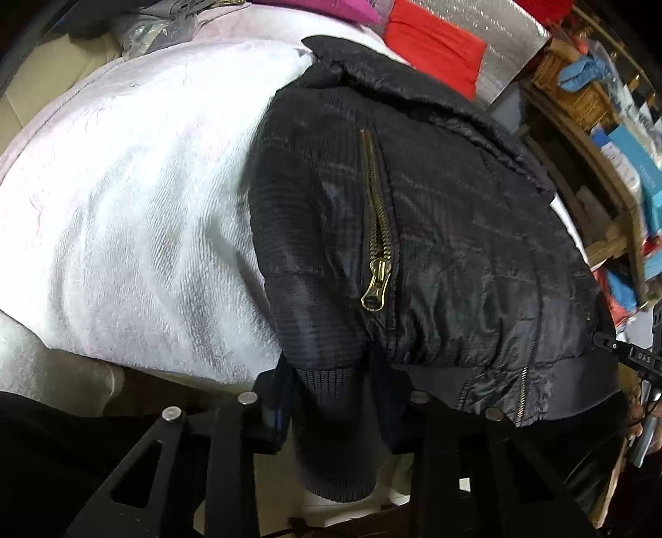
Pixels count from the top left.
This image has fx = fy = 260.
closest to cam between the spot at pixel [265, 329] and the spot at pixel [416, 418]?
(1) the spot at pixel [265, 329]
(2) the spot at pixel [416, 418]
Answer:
2
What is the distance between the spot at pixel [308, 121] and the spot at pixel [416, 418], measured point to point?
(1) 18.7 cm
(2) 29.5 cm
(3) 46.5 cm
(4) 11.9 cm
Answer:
1
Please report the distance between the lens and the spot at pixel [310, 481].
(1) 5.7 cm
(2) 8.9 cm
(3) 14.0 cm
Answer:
2
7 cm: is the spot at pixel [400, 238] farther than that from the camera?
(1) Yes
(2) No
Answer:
1
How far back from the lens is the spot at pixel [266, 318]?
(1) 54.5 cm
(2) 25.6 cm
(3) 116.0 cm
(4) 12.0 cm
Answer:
4
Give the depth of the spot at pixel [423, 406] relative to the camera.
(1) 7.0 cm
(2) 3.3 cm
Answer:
1
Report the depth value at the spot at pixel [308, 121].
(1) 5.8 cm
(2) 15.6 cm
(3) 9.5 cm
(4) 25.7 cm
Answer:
2
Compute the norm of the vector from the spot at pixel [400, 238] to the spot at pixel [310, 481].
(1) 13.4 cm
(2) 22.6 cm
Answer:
1
